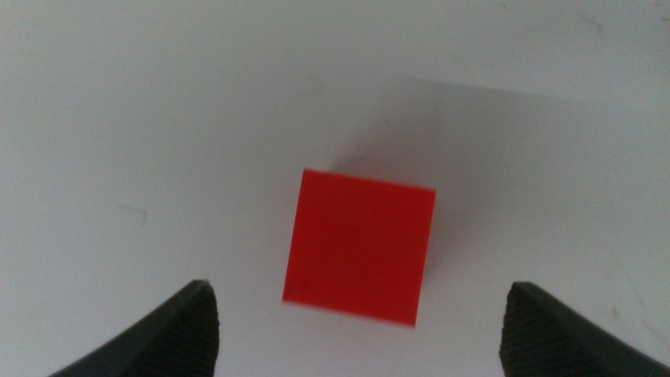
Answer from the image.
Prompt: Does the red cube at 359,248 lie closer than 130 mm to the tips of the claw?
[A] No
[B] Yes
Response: B

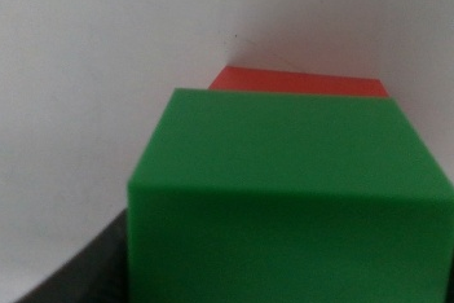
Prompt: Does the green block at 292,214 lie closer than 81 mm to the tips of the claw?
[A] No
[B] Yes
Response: B

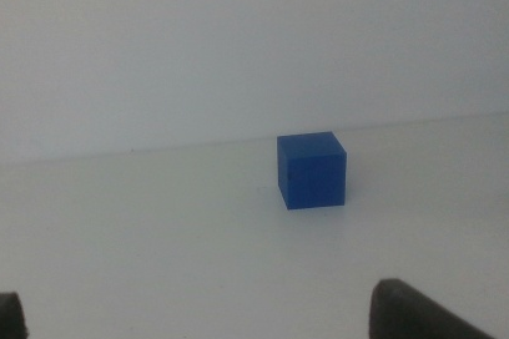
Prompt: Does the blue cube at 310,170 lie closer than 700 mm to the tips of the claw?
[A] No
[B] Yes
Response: B

